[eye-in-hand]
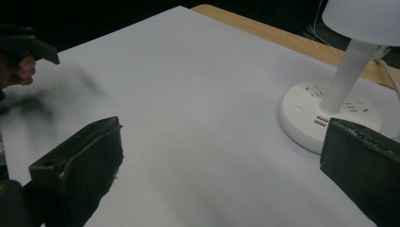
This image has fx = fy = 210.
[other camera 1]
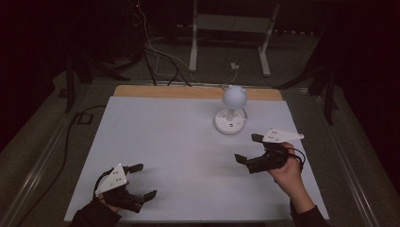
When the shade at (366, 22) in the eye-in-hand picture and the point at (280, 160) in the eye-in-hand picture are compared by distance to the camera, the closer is the shade at (366, 22) in the eye-in-hand picture.
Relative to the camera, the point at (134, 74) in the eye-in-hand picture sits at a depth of 40.1 centimeters.
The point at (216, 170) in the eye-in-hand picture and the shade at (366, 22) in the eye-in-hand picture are 20.0 centimeters apart.
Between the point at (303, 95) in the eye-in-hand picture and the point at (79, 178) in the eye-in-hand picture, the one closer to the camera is the point at (79, 178) in the eye-in-hand picture.
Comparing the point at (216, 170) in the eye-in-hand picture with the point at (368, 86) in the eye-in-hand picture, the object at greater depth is the point at (368, 86) in the eye-in-hand picture.
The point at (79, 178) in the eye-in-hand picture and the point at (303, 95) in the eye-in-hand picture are 29.2 centimeters apart.
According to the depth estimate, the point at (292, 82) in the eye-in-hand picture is 35.0 centimeters from the camera.
